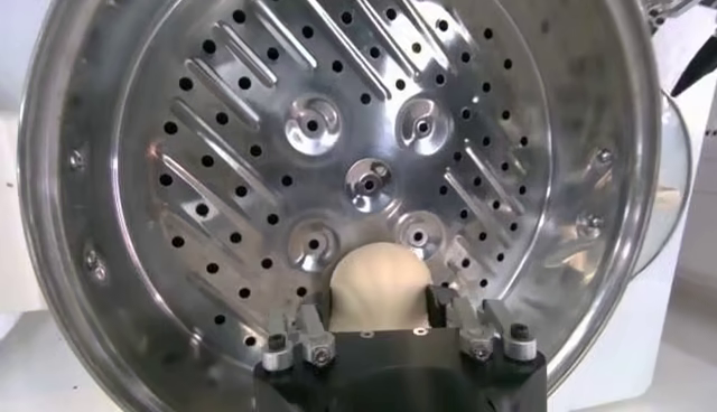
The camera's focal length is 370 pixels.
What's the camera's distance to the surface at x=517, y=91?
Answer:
0.253 m
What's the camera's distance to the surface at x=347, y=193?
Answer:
0.234 m
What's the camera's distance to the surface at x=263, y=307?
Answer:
0.234 m
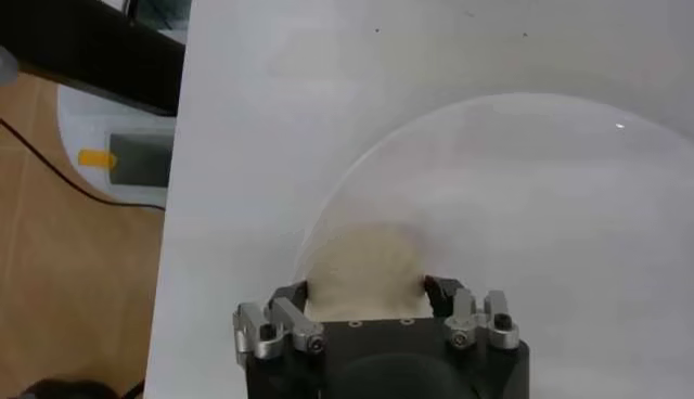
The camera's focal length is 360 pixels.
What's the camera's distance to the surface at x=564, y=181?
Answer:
0.245 m
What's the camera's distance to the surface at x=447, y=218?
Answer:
0.251 m
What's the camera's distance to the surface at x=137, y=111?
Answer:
0.819 m
